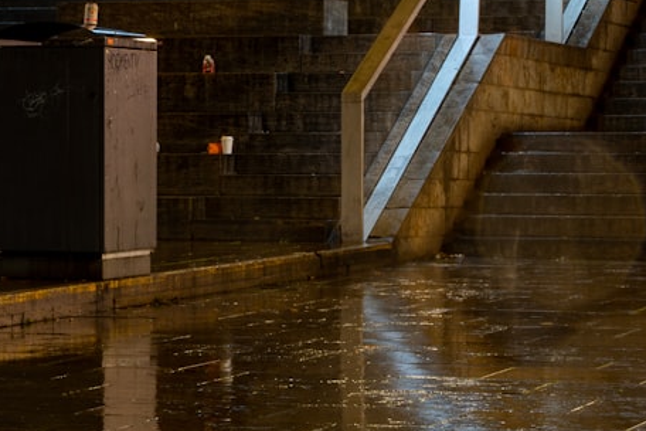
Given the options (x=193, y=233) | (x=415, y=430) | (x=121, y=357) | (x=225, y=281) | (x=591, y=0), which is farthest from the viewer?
(x=591, y=0)

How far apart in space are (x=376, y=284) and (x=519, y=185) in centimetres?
386

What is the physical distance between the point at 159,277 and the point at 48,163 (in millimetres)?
926

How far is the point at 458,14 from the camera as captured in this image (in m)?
17.3

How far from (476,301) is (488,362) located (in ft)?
10.3

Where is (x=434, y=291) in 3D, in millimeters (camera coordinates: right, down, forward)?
(661, 451, 13285)

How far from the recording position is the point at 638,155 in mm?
17593

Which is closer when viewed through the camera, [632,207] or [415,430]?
[415,430]

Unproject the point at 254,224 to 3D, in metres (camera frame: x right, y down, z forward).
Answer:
(-0.49, 0.07, 15.77)

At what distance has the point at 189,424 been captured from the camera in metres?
7.43

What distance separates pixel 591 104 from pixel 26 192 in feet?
28.3

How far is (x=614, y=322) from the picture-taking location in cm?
1133

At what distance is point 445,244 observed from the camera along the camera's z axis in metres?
16.9

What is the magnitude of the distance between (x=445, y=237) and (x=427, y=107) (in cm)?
100

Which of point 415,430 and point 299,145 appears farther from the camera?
point 299,145

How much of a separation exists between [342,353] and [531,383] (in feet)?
4.32

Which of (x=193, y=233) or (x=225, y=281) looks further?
(x=193, y=233)

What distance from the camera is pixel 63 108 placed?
12053mm

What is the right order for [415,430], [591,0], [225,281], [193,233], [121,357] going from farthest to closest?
1. [591,0]
2. [193,233]
3. [225,281]
4. [121,357]
5. [415,430]

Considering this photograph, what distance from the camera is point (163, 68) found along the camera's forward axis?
17.7 m

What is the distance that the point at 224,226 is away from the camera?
15916 millimetres

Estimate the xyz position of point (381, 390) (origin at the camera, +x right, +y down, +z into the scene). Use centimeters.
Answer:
(22, 66, 845)

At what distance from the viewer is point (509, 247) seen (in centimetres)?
1698
